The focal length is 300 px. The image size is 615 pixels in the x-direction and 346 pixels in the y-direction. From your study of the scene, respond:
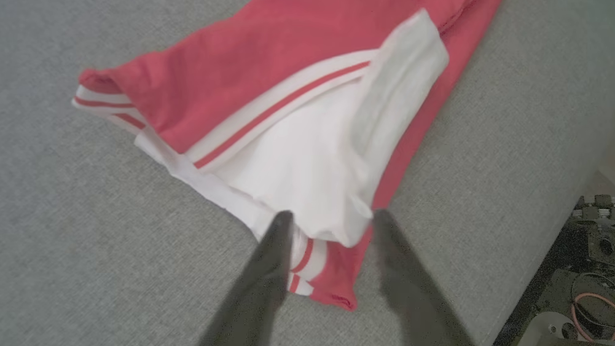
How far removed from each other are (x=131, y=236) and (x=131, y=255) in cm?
1.0

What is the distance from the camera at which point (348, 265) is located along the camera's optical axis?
158mm

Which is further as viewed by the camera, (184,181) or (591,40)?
(591,40)

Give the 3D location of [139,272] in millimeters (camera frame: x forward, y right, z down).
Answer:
(159, -87, 52)

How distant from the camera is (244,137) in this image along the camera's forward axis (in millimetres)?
169

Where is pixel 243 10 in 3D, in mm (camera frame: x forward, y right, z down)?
(189, -38, -98)

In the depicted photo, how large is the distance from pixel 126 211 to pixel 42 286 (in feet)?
0.175

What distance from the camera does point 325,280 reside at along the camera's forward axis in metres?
0.149

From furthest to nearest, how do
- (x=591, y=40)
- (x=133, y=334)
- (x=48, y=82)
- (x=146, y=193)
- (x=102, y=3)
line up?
(x=591, y=40) > (x=102, y=3) > (x=48, y=82) > (x=146, y=193) > (x=133, y=334)

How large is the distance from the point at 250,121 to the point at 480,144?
6.29 inches

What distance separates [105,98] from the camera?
0.482 ft

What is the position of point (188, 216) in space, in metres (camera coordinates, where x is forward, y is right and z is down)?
(0.170, -0.066, 0.024)

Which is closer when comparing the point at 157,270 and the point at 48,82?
the point at 157,270

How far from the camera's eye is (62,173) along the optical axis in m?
0.173

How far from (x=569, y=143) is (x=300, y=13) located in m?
0.234

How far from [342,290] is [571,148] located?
0.228m

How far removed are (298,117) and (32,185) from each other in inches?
5.95

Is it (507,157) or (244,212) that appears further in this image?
(507,157)

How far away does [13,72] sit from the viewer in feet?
0.644

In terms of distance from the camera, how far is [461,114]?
0.211 m

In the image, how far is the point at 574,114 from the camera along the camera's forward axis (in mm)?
236

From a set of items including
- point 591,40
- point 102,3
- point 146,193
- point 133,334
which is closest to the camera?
point 133,334

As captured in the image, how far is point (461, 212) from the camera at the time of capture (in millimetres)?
192
